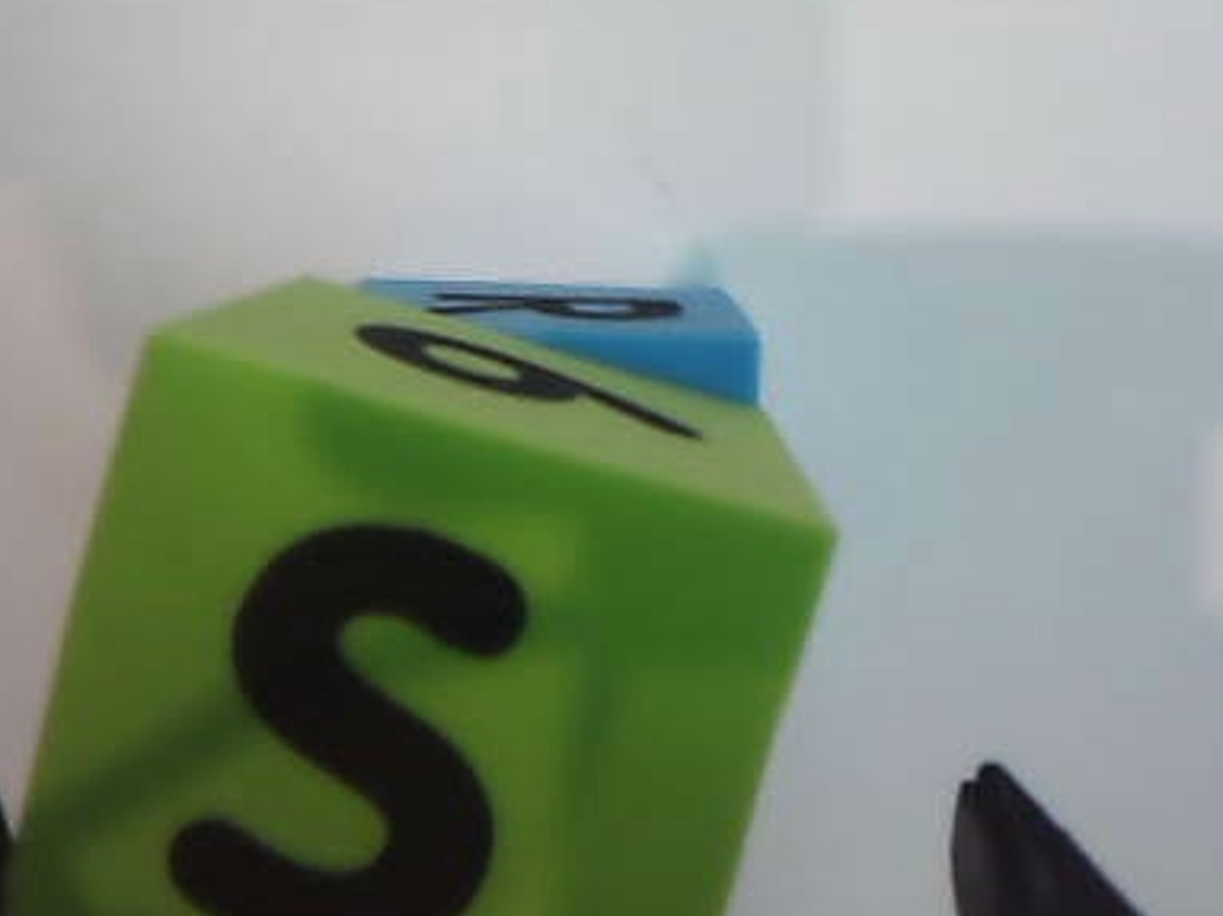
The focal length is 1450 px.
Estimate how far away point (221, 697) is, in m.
0.104
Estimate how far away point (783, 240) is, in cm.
20.2
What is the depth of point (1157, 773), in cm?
20.8
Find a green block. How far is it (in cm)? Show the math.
Pixel: (442, 611)
Opposite edges: (69, 623), (747, 819)
Size in the image = √((747 - 69)² + (819 - 623)²) = 706 px
True size ≈ 5.0 cm
Distance = focal length × true size / size in the image = 1450 × 5.0 / 706 = 10.3 cm
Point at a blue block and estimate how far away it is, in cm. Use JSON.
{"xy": [688, 336], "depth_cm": 16.2}
